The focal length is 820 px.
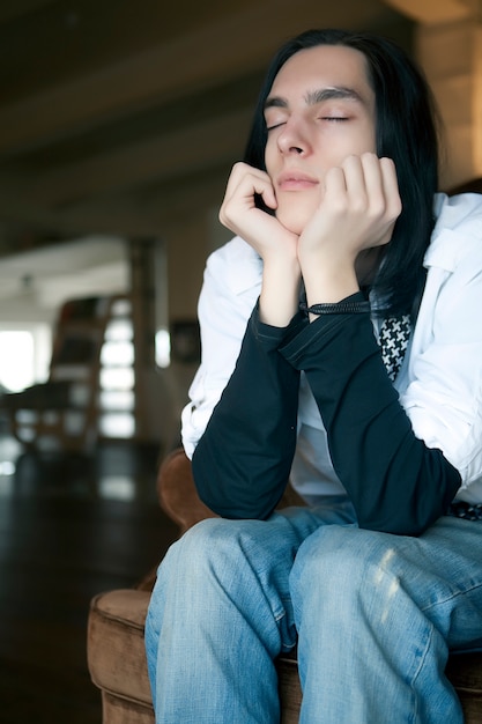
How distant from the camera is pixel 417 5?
5168mm

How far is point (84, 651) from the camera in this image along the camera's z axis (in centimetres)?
226

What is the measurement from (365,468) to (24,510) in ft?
12.6

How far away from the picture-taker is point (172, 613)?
1035 mm

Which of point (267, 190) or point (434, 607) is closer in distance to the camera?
point (434, 607)

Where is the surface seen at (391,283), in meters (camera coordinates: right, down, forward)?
(0.23, -0.12, 1.25)

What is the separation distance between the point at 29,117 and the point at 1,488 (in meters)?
4.11

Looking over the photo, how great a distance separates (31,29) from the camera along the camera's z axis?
6.44 metres

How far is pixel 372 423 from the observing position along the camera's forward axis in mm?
1027

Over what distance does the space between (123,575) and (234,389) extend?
204cm

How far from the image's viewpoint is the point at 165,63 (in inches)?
262

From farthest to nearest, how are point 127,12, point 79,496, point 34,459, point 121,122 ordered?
point 121,122 > point 34,459 > point 127,12 > point 79,496

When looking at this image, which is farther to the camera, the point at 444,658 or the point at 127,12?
the point at 127,12

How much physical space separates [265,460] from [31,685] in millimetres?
1252

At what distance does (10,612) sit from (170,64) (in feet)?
16.8

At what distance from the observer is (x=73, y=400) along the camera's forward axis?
757cm

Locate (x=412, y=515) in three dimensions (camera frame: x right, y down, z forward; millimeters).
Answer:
(213, 191, 1019)

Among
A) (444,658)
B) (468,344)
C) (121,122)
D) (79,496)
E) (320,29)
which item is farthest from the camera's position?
(121,122)

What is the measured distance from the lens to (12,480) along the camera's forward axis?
19.4 ft

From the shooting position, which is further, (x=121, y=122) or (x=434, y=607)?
(x=121, y=122)

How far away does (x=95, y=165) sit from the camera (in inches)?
400

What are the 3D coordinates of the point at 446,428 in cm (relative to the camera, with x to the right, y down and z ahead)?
(27, 9, 106)

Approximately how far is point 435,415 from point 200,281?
10.4 m
